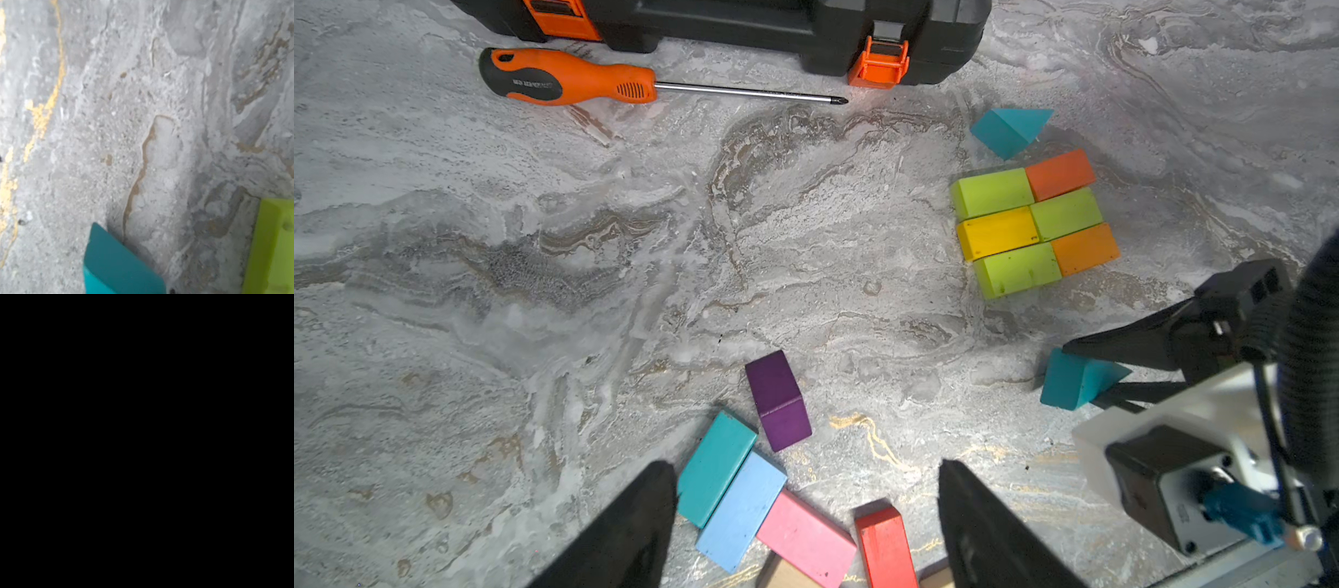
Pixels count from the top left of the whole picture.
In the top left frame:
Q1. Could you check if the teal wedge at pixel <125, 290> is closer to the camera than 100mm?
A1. yes

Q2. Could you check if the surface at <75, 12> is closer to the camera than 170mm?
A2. yes

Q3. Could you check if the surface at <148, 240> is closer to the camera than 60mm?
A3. no

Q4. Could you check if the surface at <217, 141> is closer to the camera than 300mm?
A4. yes

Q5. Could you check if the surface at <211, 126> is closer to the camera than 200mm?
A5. yes

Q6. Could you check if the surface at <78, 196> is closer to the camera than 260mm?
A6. yes

